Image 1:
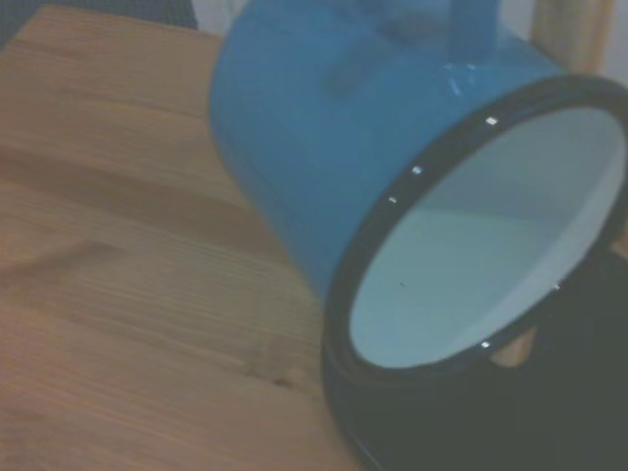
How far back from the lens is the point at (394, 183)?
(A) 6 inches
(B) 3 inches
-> A
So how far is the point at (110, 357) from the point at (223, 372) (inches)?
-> 2 inches
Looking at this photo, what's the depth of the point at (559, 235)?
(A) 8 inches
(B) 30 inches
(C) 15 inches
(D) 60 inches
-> A
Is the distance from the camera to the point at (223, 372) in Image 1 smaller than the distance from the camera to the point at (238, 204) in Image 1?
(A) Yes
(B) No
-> A
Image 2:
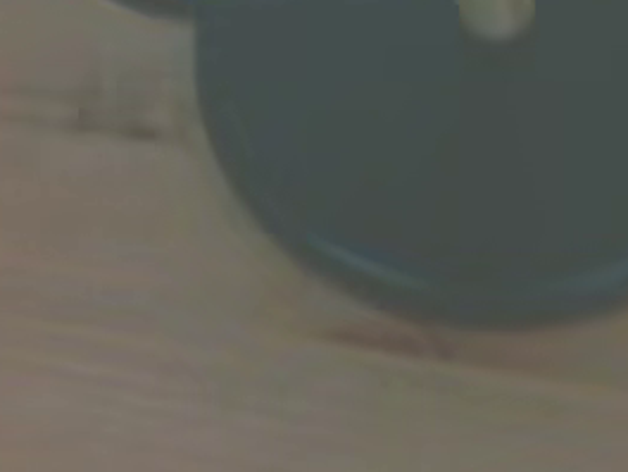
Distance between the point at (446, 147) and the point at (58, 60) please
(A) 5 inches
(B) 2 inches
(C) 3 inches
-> A
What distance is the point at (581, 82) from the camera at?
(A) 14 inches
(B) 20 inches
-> A
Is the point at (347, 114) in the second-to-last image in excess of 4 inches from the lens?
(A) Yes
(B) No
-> A
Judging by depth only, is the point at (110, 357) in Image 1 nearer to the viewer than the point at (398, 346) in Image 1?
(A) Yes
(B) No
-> B
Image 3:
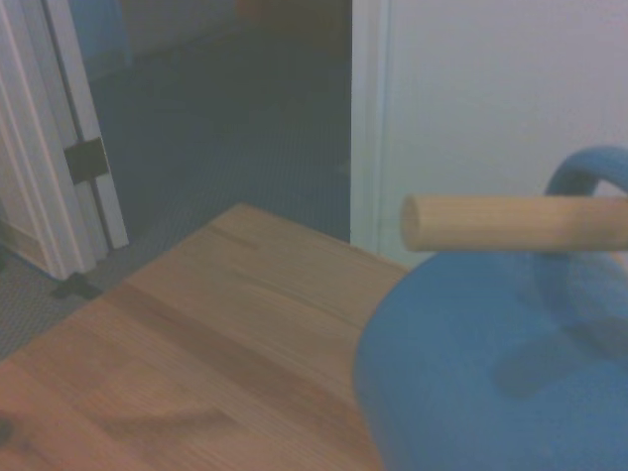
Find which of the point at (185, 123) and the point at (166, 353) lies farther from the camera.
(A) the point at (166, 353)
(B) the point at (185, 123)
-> B
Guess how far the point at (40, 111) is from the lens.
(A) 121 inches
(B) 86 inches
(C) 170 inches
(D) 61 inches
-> D
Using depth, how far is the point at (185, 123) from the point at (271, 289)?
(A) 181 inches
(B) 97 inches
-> B
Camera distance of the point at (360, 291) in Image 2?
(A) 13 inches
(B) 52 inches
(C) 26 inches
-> A
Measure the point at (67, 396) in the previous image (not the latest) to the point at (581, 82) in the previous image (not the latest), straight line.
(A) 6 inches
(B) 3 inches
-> A
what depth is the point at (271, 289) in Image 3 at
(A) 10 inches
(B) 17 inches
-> B
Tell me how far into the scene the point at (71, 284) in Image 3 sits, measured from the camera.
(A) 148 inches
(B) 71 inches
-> B
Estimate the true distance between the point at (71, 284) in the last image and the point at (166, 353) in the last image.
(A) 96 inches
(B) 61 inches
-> B
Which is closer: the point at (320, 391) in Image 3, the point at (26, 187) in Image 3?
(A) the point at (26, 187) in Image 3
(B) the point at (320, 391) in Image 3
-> B
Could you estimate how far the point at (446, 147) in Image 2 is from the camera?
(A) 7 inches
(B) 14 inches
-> B
